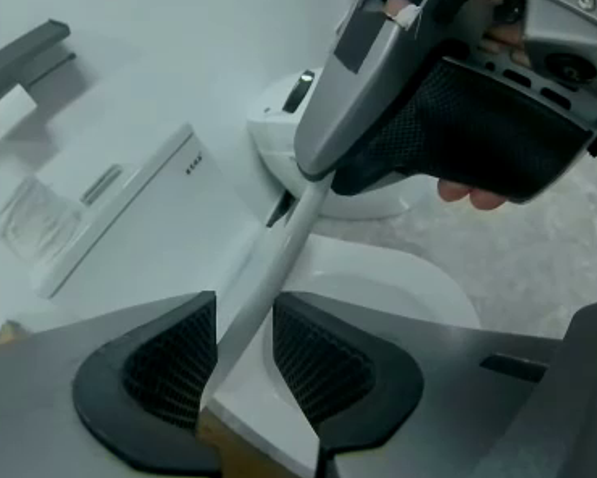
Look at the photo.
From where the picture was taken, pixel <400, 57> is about 6cm away.
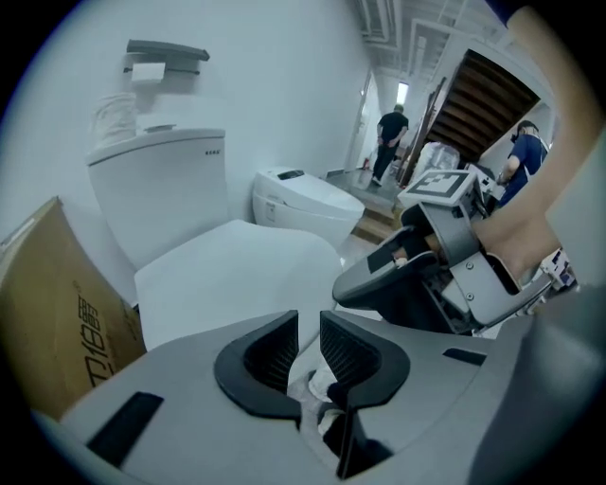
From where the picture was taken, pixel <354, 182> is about 198cm away.
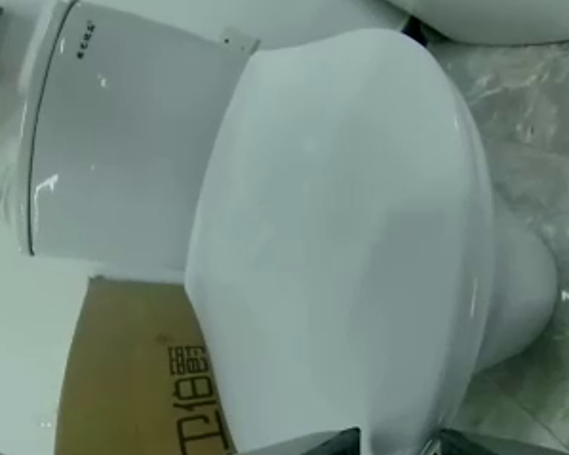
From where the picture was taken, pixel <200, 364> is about 56cm away.
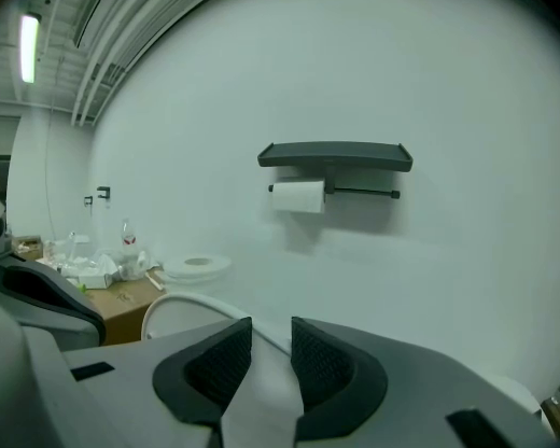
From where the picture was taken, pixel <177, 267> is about 19cm away.
